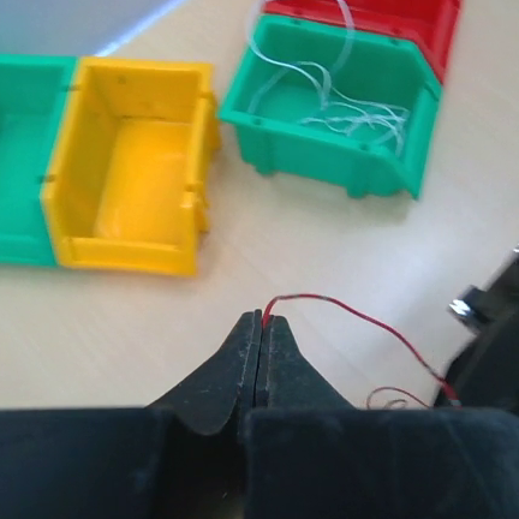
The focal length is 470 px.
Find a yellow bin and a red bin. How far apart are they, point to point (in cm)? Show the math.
Yellow bin: pixel (124, 190), depth ≈ 45.1 cm
Red bin: pixel (417, 10), depth ≈ 49.5 cm
Gap across the image ≈ 35.7 cm
Depth gap = 49.5 - 45.1 = 4.4 cm
Straight-line distance = √(gap across the image² + depth gap²) = √(35.7² + 4.4²) = 36.0 cm
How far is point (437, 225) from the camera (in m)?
0.434
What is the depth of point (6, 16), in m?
0.425
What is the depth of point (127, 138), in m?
0.470
